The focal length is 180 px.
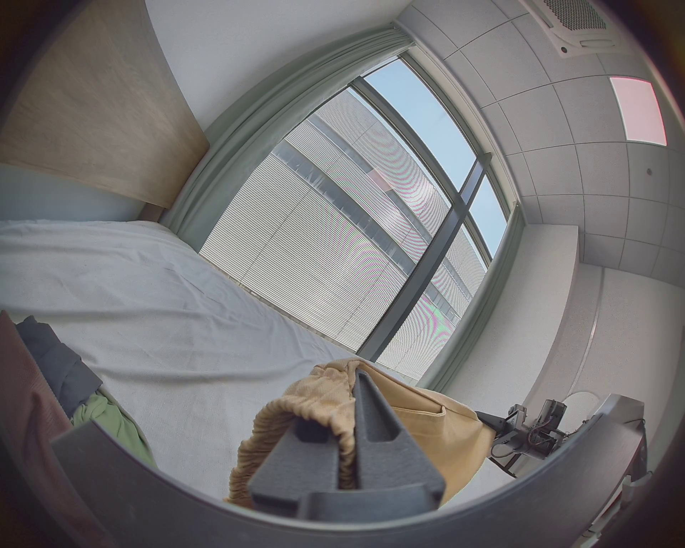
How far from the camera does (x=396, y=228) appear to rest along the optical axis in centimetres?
138.9

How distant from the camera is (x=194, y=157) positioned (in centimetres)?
64.4

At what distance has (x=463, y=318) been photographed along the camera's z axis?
163.7 centimetres

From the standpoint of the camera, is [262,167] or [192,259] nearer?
[192,259]

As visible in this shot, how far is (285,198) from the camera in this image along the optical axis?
1.038 metres

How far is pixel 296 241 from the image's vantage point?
1105 millimetres

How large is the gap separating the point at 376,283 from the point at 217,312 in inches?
43.43

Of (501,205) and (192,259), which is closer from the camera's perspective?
(192,259)

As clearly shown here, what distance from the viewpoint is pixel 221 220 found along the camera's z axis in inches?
35.59

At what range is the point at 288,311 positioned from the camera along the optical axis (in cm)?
115.3

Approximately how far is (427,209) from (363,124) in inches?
34.85

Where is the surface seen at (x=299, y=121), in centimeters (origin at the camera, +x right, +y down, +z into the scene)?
(-23.9, -86.7, 85.0)

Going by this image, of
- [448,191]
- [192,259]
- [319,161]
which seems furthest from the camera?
[448,191]

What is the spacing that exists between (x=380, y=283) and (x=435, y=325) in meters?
0.733

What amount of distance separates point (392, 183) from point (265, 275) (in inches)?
44.94

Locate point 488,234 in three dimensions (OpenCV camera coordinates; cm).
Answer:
(177.1, -48.1, 184.5)

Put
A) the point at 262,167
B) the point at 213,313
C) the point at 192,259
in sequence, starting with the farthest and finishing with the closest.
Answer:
the point at 262,167, the point at 192,259, the point at 213,313

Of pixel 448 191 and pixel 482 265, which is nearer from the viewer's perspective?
pixel 448 191

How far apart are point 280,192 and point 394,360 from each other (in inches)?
60.37

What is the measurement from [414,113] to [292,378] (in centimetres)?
210.7

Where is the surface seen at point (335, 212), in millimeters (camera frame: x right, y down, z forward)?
(-40, -406, 1177)

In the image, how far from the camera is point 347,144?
44.68 inches

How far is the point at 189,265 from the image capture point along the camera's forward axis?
24.35 inches
